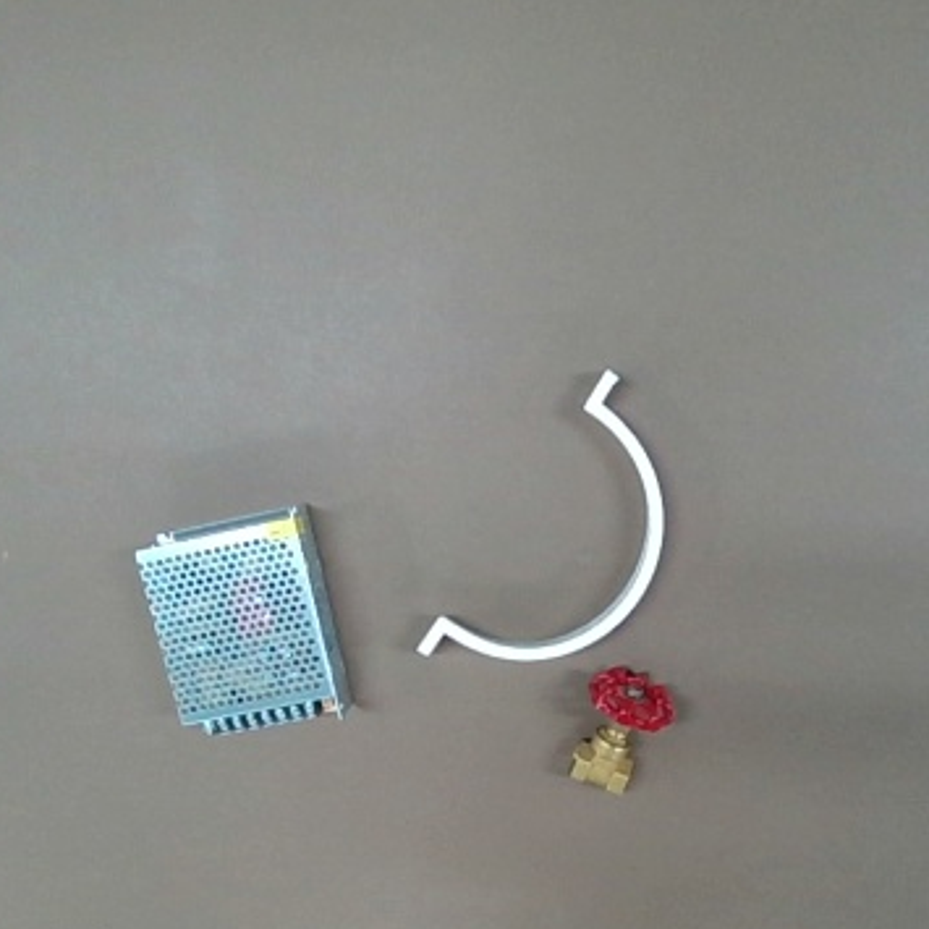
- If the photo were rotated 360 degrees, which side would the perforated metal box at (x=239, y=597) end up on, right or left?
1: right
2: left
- 2
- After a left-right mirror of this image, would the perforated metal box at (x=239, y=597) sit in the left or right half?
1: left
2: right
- 2
